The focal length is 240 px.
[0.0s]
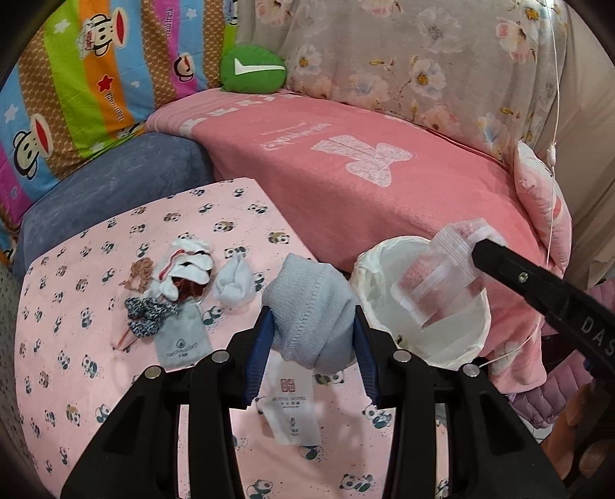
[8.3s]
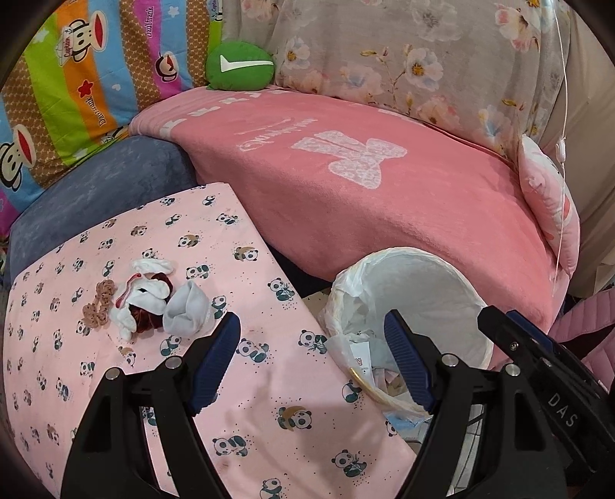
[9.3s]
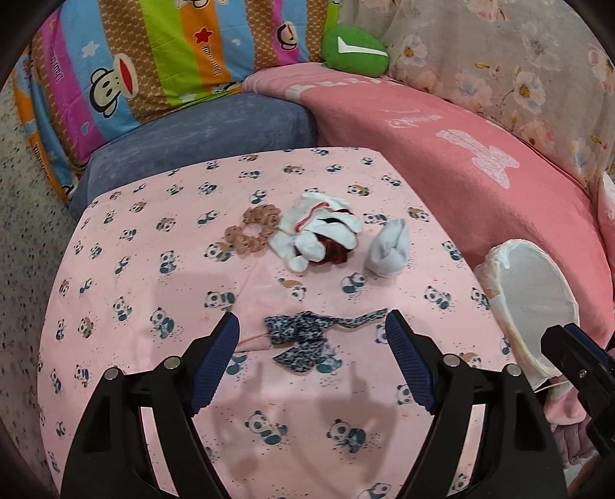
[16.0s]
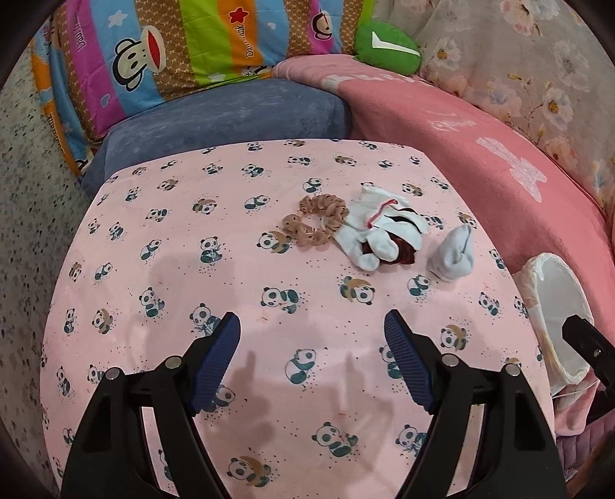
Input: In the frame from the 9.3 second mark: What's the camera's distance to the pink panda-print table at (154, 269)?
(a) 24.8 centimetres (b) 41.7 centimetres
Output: a
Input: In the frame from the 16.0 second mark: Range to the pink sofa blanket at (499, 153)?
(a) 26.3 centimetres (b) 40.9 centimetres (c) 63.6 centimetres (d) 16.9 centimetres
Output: b
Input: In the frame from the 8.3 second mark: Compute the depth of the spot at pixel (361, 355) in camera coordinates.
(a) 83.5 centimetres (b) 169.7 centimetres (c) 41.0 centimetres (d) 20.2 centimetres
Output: c
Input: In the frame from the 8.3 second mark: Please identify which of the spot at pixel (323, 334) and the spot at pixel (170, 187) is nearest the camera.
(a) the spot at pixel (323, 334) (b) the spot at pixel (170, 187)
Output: a
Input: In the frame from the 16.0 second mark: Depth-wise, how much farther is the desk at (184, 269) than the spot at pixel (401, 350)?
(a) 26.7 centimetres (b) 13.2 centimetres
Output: b
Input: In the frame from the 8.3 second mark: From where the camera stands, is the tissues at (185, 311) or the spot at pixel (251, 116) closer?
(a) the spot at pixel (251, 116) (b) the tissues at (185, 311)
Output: b
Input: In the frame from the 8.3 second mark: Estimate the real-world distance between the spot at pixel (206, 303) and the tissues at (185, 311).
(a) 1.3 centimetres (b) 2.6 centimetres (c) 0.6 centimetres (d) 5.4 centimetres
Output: b
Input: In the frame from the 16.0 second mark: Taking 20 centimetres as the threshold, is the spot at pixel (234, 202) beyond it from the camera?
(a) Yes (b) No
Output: a
